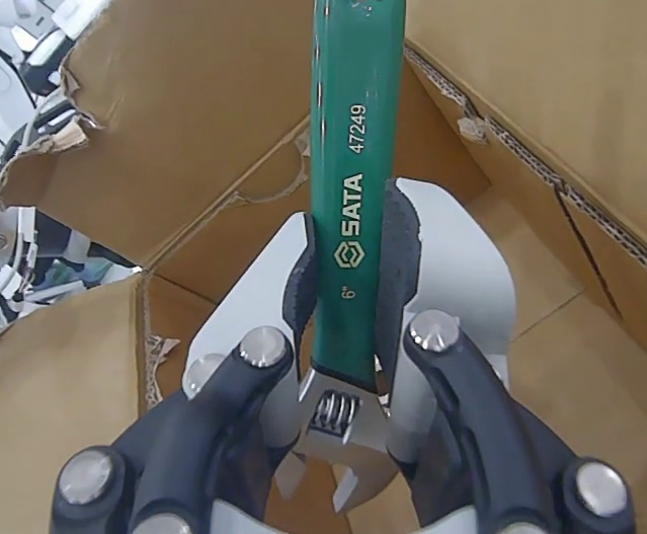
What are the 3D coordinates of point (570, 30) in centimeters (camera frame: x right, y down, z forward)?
(8.5, -8.2, 15.6)

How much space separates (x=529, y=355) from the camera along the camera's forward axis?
30.3 cm

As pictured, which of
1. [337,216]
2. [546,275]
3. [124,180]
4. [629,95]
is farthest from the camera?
[546,275]

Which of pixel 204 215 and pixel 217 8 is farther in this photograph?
pixel 204 215

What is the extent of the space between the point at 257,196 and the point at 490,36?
0.166m

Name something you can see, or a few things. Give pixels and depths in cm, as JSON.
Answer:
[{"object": "green-handled adjustable wrench", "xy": [356, 132], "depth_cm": 11.5}]

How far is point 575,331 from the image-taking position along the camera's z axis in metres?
0.290

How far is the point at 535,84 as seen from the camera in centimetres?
17.9

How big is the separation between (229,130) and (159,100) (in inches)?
1.59

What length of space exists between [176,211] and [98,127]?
6.2 cm

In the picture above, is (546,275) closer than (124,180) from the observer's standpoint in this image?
No

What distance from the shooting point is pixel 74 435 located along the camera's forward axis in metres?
0.263

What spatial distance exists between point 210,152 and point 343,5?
0.194 meters

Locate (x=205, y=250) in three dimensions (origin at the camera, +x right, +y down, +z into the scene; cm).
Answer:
(-7.7, -1.0, 31.4)

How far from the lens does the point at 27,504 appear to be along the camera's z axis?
249 mm

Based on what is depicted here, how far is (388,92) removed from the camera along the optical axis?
0.113m

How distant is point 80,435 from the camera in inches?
10.33

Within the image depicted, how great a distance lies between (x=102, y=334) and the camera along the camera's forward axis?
305 millimetres
